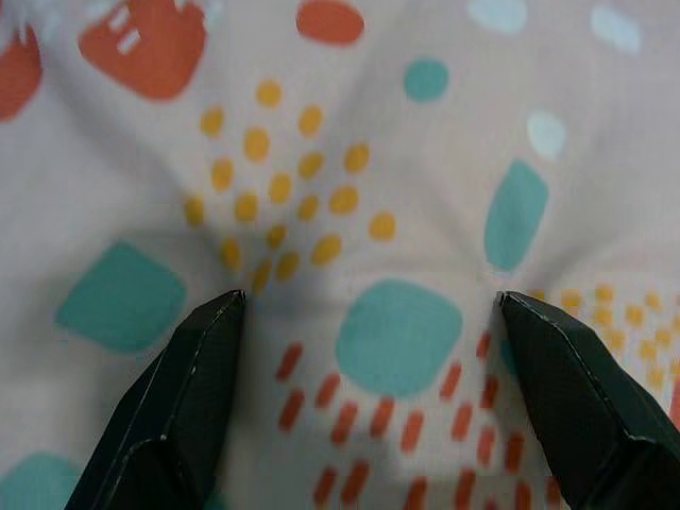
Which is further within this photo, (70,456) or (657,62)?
(657,62)

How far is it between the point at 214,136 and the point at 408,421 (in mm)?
79

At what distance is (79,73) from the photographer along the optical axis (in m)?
0.105

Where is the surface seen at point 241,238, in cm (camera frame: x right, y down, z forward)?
(-2.3, -0.3, 10.3)

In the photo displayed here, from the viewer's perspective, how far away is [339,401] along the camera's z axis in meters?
0.089

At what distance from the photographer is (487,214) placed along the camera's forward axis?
107mm

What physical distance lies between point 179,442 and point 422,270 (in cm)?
6.1

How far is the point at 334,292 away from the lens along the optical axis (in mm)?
95

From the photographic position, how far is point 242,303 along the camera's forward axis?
0.330 ft

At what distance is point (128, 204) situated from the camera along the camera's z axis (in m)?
0.102

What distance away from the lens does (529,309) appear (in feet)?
0.296

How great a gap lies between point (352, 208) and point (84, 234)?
2.39 inches

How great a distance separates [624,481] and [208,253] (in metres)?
0.091

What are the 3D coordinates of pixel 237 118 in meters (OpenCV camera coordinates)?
(-0.025, -0.032, 0.106)

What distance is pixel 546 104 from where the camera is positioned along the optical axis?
0.115 m

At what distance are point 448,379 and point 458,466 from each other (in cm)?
1.7

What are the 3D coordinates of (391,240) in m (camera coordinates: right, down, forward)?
(0.012, -0.002, 0.099)

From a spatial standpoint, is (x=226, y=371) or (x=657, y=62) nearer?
(x=226, y=371)

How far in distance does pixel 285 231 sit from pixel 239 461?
50mm

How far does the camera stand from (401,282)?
0.098m
